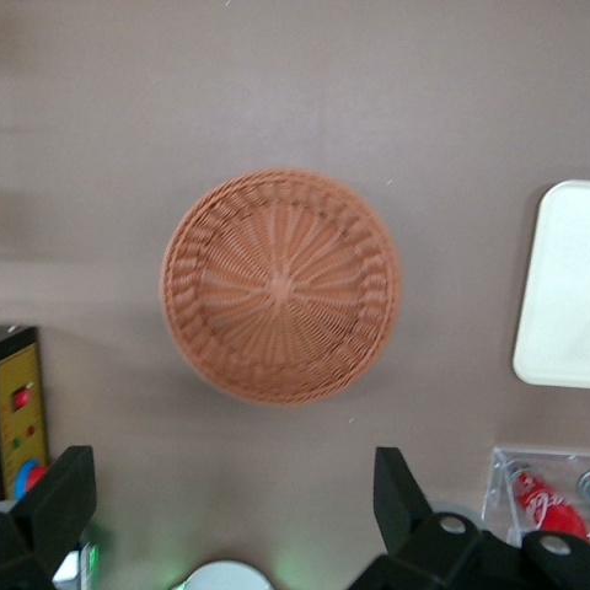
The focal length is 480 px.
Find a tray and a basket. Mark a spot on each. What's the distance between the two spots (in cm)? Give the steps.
Tray: at (577, 283), depth ≈ 61.7 cm
Basket: at (282, 285), depth ≈ 62.8 cm
Difference in the image plane ≈ 38.4 cm
Depth difference = 62.8 - 61.7 = 1.1 cm
Straight-line distance = √(difference in the image plane² + depth difference²) = √(38.4² + 1.1²) = 38.4 cm
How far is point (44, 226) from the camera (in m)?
0.640
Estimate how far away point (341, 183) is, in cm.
56.0
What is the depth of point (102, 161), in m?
0.619
